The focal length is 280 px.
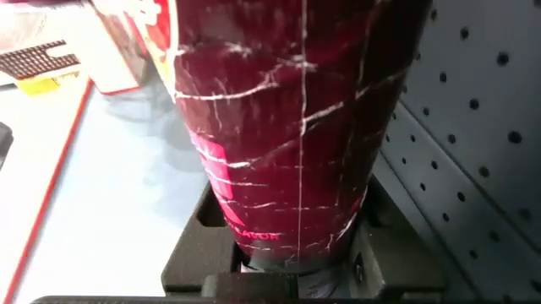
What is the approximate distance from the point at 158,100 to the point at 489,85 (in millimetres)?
313

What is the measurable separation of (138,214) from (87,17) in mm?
201

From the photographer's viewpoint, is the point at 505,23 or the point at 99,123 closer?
the point at 505,23

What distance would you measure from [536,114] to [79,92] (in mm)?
426

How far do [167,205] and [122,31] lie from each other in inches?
8.62

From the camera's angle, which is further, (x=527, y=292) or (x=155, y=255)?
(x=155, y=255)

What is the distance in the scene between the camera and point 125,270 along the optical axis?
0.203 metres

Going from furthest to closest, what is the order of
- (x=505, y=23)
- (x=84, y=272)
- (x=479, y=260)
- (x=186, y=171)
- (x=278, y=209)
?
1. (x=186, y=171)
2. (x=84, y=272)
3. (x=479, y=260)
4. (x=505, y=23)
5. (x=278, y=209)

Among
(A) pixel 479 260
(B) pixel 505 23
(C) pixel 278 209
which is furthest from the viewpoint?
(A) pixel 479 260

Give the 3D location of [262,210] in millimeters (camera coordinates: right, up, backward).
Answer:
(-2, -14, -66)

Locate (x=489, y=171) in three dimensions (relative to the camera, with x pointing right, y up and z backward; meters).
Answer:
(0.109, -0.010, -0.134)

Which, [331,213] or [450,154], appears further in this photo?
[450,154]

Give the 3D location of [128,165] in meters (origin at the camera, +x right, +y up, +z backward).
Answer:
(-0.137, -0.014, -0.267)

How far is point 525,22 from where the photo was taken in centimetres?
10.6

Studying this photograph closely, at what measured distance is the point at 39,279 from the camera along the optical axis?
0.201 meters

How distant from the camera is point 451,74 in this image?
0.143m

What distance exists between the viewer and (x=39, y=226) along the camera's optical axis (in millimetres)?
228

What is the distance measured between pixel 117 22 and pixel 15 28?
670 mm

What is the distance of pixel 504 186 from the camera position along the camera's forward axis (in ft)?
0.412

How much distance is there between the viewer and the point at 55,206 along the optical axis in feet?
0.788

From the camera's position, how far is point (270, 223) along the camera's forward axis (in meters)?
0.070

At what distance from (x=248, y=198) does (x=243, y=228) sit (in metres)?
0.015

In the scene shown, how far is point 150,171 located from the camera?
0.859 feet
